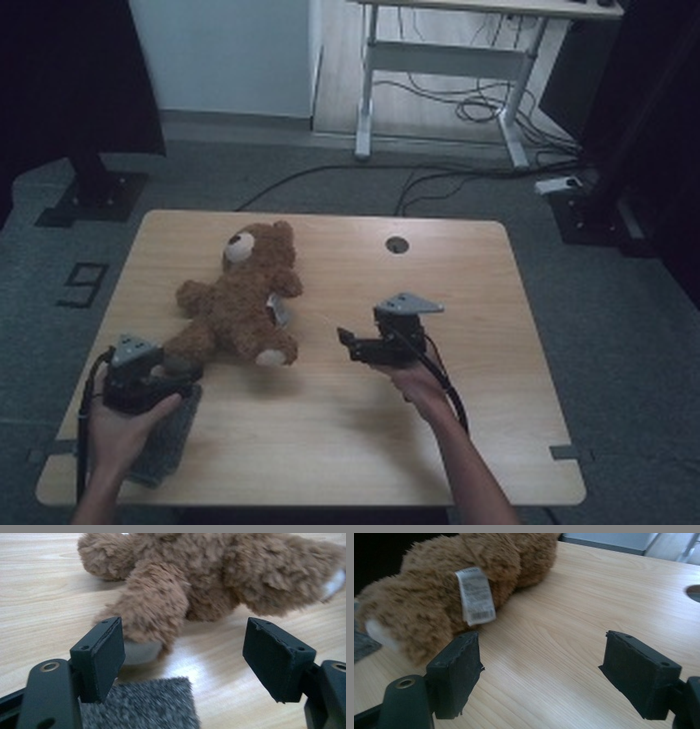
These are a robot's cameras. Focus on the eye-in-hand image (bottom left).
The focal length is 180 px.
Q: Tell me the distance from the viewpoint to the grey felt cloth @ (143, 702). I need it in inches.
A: Approx. 5.4 inches.
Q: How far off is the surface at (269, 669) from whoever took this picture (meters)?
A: Approx. 0.083 meters.
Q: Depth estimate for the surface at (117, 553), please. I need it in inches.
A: Approx. 8.1 inches.
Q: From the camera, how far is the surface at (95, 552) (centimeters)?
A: Approx. 20.3 centimeters.
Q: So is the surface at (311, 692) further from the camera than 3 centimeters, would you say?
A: Yes.
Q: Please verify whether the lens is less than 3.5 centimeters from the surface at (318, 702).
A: No.
